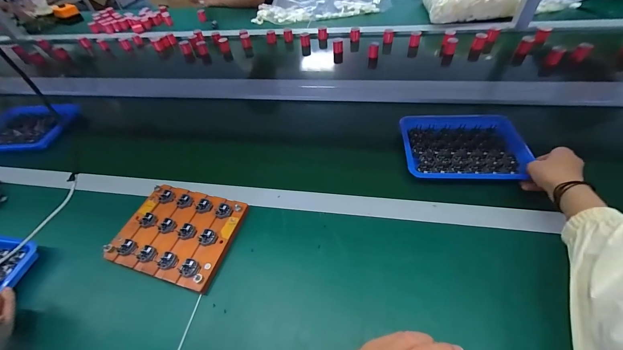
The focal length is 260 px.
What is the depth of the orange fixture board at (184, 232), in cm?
42.8
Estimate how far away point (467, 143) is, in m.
0.499
